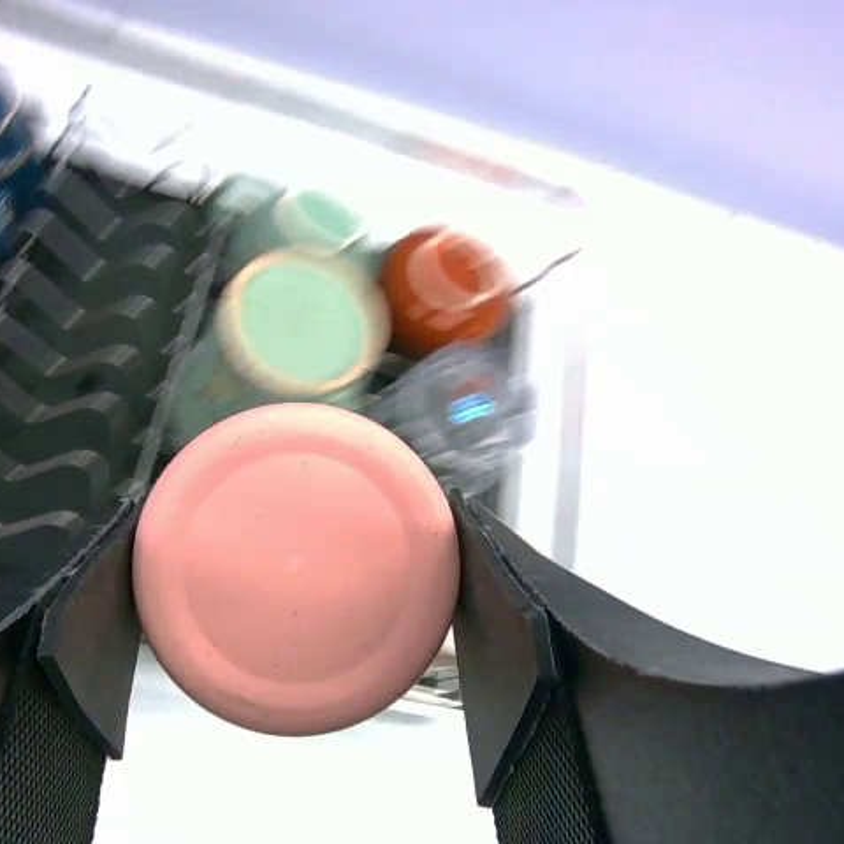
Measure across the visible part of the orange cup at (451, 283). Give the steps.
Physical size ≈ 7.4 cm
Edge pixels: (387, 302), (505, 269)
Size in pixels = sqrt((505 - 387)^2 + (302 - 269)^2) = 123 px
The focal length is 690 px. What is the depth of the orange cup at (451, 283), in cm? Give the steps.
Distance = focal length * physical size / size in pixels = 690 * 7.4 / 123 = 41.5 cm
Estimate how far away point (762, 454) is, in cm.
55.6
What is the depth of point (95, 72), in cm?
53.2
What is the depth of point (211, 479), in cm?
12.5
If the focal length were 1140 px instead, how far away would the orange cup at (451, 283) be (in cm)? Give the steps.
Distance = focal length * physical size / size in pixels = 1140 * 7.4 / 123 = 68.6 cm
